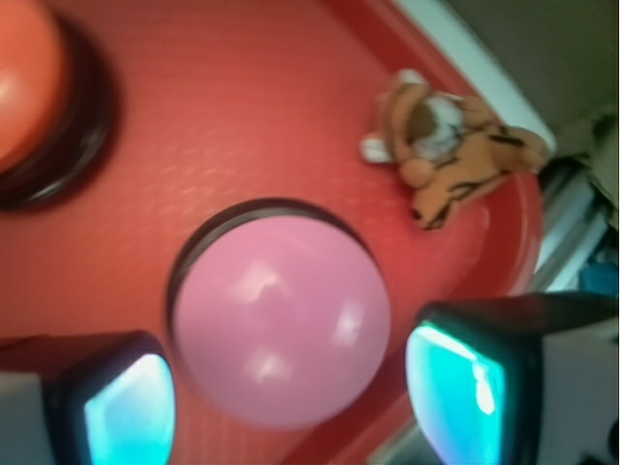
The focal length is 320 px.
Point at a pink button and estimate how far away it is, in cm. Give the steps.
Position in the image: (281, 320)
Endpoints: (220, 213), (339, 412)
Size in pixels = sqrt((339 - 220)^2 + (412 - 213)^2) = 232 px
Actual size: about 8.1 cm
Distance from the camera = focal length * actual size / size in pixels = 320 * 8.1 / 232 = 11.2 cm
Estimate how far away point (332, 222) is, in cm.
11.4
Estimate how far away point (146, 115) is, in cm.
13.0
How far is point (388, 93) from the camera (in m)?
0.131
